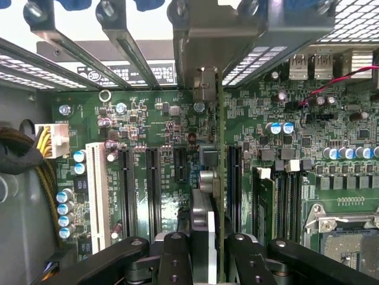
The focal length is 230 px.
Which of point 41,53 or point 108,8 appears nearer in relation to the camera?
point 108,8

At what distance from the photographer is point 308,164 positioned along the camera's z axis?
0.537 ft

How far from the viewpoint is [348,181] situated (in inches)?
6.95

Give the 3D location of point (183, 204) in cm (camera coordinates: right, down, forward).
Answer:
(-0.4, 4.5, 18.0)

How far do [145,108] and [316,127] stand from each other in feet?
0.431

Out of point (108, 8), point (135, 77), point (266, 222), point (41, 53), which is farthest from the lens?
point (266, 222)

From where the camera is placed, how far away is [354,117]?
174 millimetres

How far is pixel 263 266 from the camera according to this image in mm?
81

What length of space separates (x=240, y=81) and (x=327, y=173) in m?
0.102

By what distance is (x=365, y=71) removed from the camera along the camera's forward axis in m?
0.149

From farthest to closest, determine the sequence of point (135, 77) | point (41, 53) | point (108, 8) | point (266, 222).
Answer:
1. point (266, 222)
2. point (135, 77)
3. point (41, 53)
4. point (108, 8)

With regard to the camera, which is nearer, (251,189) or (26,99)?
(26,99)

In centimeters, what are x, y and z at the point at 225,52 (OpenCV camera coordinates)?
(1.4, -3.6, 9.0)

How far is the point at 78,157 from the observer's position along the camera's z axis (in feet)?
0.550

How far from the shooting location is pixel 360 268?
0.614ft

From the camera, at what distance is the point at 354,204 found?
184 mm

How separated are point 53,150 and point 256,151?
0.142m

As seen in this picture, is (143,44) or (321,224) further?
(321,224)

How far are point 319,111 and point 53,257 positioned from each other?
0.223 m

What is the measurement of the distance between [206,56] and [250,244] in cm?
8.1

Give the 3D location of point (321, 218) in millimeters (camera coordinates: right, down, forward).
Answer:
(104, 57, 181)

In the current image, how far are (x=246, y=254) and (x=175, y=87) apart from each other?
0.119 meters

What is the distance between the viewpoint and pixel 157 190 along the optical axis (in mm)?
178
